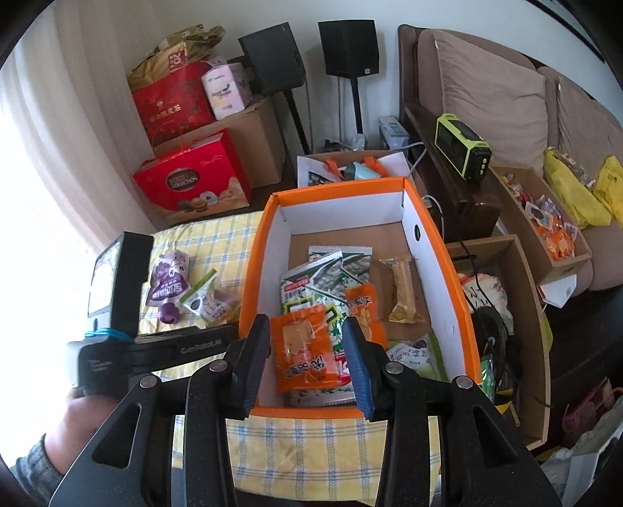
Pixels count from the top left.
Depth to the spot at pixel column 216, row 281, please. (Unit: centimeters) Format: JSON
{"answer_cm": 30.1}
What distance separates the spot at pixel column 406, row 360 from the camera (centimeters)? Format: JSON
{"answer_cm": 18.5}
In terms of depth, which comes first from the camera: the spot at pixel column 122, row 330 or the spot at pixel column 283, row 378? Format: JSON
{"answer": "spot at pixel column 122, row 330"}
Which is the closer of the two, the spot at pixel column 243, row 66 or the spot at pixel column 351, row 398? Format: JSON
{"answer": "spot at pixel column 351, row 398"}
depth of the spot at pixel column 316, row 272
(Unit: centimeters) Format: JSON
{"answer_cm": 24.2}
